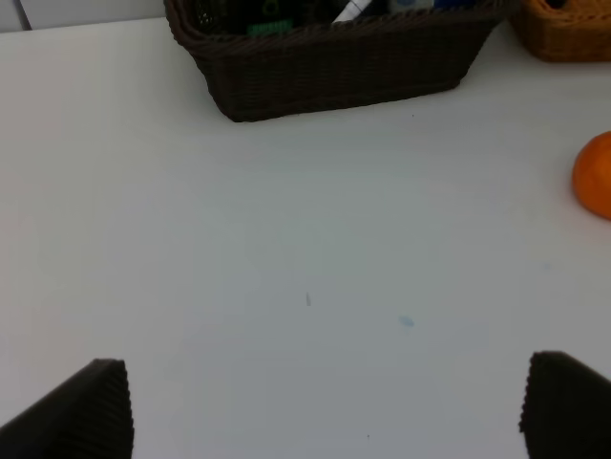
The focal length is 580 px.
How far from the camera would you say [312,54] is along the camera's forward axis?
18.80 inches

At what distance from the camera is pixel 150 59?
0.582 metres

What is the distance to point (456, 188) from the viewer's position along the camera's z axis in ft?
1.619

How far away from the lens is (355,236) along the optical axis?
46.3cm

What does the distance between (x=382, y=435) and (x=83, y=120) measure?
1.231ft

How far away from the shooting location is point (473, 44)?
517 millimetres

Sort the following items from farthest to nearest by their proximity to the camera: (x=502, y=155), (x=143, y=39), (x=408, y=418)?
(x=143, y=39) → (x=502, y=155) → (x=408, y=418)

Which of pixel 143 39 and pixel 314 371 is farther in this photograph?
pixel 143 39

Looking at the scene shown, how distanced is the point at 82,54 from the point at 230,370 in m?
0.369

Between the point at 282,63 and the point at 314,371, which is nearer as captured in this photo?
the point at 314,371

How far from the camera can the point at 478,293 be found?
43.5 centimetres

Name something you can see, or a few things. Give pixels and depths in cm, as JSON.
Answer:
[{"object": "dark brown basket", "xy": [334, 67], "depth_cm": 49.7}, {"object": "light basket", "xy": [563, 29], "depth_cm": 55.2}]

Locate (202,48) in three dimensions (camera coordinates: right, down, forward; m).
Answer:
(-0.078, -0.138, 0.451)

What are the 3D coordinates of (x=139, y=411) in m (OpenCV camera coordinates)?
(-0.107, 0.120, 0.379)

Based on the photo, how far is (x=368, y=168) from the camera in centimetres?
50.5

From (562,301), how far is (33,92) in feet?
1.624

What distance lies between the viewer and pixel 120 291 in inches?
16.94

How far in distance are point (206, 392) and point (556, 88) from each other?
1.424ft
